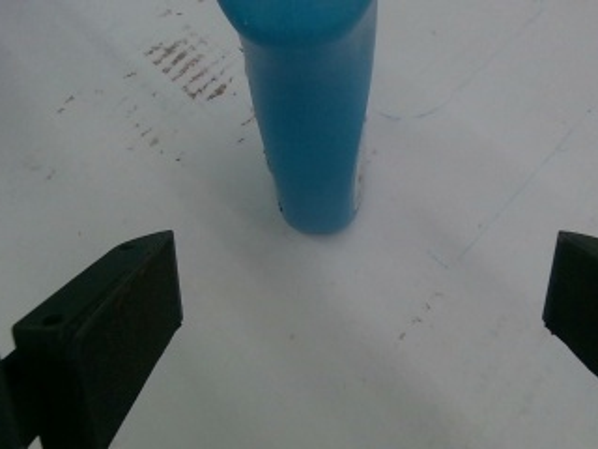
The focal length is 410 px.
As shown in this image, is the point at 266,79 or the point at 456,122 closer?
the point at 266,79

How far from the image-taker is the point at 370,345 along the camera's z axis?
0.21m

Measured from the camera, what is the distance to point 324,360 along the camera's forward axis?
0.682 ft

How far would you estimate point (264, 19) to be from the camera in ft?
0.34

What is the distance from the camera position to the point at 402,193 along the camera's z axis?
0.24 meters

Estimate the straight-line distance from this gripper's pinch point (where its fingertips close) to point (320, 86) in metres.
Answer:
0.05

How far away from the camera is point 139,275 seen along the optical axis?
7.8cm

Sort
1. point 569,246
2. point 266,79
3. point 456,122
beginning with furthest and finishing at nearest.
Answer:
1. point 456,122
2. point 266,79
3. point 569,246

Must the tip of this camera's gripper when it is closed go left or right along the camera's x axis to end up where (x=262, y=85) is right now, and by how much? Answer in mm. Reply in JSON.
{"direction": "left", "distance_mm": 27}

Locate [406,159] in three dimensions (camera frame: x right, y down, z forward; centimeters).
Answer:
(6.7, -4.0, 24.8)

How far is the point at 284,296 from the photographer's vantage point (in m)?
0.22

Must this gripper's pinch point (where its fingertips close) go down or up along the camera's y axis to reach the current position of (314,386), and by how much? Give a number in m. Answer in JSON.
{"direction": "down", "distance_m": 0.075}

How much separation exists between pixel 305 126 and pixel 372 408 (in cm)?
13.9

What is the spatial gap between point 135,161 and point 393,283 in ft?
0.58

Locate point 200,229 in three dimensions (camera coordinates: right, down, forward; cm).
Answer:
(-5.7, 0.3, 24.4)

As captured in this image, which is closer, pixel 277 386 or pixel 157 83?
pixel 277 386

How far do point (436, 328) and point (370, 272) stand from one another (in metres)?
0.04

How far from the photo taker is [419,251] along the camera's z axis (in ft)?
0.74

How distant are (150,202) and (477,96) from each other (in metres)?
0.22

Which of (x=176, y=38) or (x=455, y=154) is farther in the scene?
(x=176, y=38)

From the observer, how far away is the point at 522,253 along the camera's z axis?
8.60 inches

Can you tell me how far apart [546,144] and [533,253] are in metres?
0.07

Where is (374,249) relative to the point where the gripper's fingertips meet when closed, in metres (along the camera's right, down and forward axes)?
(0.027, 0.008, 0.116)

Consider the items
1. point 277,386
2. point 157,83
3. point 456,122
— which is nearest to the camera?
point 277,386

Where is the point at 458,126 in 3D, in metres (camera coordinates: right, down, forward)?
(0.102, -0.063, 0.254)

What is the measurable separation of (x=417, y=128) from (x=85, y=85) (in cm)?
23.4

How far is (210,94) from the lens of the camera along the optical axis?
0.28m
